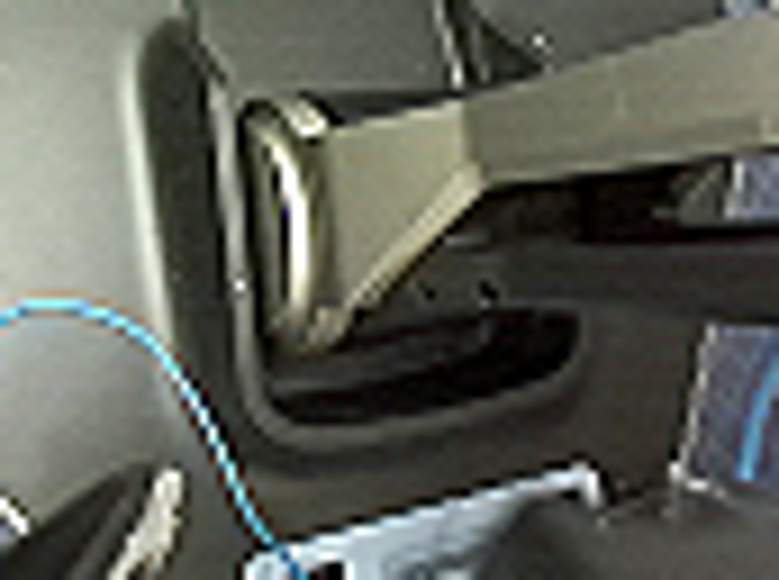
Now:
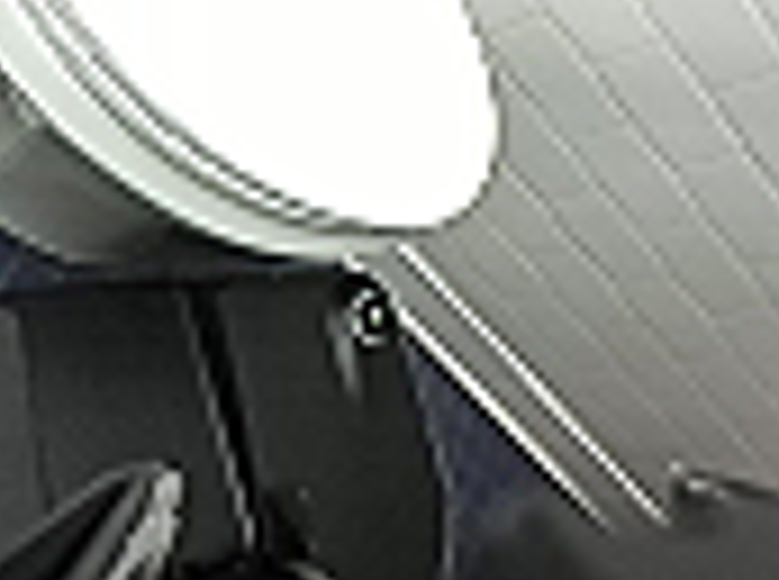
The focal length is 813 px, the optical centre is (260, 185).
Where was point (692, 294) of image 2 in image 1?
out of view
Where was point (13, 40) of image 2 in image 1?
out of view
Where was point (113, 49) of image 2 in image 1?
out of view
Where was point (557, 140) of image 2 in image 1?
out of view
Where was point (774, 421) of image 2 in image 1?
out of view
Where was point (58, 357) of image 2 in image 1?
out of view
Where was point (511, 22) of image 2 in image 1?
out of view
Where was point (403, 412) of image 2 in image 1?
out of view
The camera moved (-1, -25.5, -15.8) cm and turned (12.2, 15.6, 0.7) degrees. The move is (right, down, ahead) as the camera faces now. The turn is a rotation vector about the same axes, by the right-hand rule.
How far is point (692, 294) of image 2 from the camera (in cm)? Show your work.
Match in image 1: out of view, so can't triangulate
Depth by eye ≈ 96.2 cm
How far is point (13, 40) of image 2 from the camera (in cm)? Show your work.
Match in image 1: out of view, so can't triangulate
Depth by eye ≈ 52.9 cm
